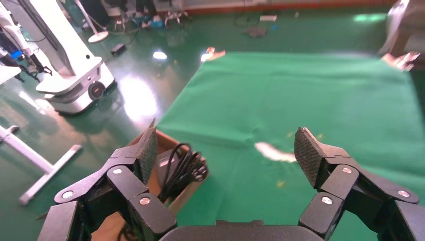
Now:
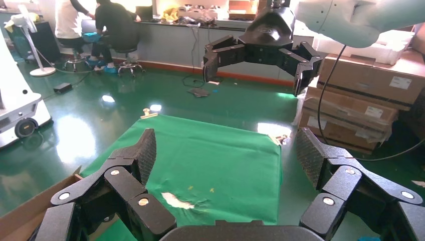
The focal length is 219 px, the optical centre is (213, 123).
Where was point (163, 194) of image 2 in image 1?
[257, 145]
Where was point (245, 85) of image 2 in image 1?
[309, 14]
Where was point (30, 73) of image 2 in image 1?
[89, 40]
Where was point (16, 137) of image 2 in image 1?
[91, 100]
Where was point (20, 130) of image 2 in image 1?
[92, 94]
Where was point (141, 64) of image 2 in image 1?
[187, 11]
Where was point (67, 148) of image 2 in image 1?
[134, 107]
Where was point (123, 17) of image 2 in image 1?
out of view
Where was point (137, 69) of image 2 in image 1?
[183, 17]
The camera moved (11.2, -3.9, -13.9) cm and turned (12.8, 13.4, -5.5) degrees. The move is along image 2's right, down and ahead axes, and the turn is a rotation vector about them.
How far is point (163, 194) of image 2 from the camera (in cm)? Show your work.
Match in image 1: (257, 145)
Lens distortion: small
Without the rotation = (257, 145) rotated by (-12.8, -13.4, 5.5) degrees = (201, 198)
Parallax in x = 201 − 163 = 38 px
Pixels from centre = 201 − 213 = -12 px
Depth = (focal length × move right − pixels from centre × move ahead) ÷ parallax = (219 × 11.2 − (-12) × (-13.9)) ÷ 38 = (2452.8 − 166.8) ÷ 38 = 2286 ÷ 38 = 60.2 cm
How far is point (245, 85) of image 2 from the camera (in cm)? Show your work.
Match in image 1: (309, 14)
Lens distortion: small
Without the rotation = (309, 14) rotated by (-12.8, -13.4, 5.5) degrees = (254, 81)
Parallax in x = 254 − 245 = 9 px, too small to triangulate
Depth ≈ 309.6 cm
